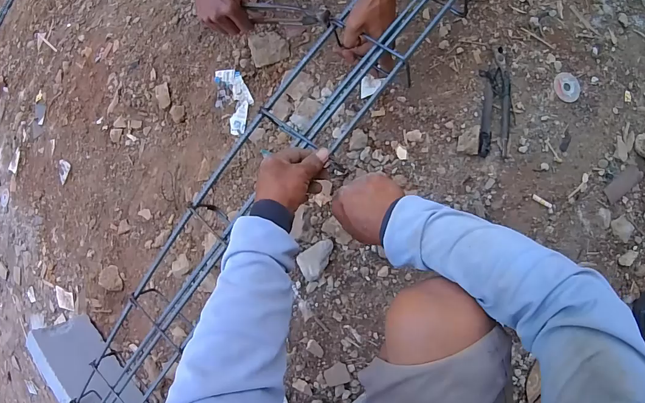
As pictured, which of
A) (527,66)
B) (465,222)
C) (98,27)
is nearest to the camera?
(465,222)

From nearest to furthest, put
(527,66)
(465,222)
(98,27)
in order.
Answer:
1. (465,222)
2. (527,66)
3. (98,27)

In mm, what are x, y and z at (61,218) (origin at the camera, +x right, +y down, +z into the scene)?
(-742, 44, 879)

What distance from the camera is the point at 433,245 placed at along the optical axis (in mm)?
358

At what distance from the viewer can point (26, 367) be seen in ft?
2.94

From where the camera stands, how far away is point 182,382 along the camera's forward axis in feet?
0.90

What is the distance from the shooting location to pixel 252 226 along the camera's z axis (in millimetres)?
382

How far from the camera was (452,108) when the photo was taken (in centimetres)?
64.5

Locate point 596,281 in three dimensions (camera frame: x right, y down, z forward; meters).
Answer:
(0.218, 0.061, 0.235)

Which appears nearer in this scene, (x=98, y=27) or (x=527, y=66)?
(x=527, y=66)

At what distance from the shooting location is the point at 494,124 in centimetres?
62.3

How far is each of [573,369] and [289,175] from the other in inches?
13.99

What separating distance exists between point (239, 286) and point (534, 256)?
0.879ft

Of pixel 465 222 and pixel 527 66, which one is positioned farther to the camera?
pixel 527 66

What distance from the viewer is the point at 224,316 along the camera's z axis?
1.052 feet

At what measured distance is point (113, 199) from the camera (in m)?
0.82

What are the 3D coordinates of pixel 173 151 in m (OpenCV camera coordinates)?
(-0.328, -0.113, 0.782)

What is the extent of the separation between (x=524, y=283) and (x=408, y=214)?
145 millimetres

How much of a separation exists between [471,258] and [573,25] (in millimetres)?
616

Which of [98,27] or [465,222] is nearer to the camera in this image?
[465,222]

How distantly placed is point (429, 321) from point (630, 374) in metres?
0.18

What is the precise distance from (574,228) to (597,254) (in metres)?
0.07

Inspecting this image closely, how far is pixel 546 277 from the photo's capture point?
0.844 feet
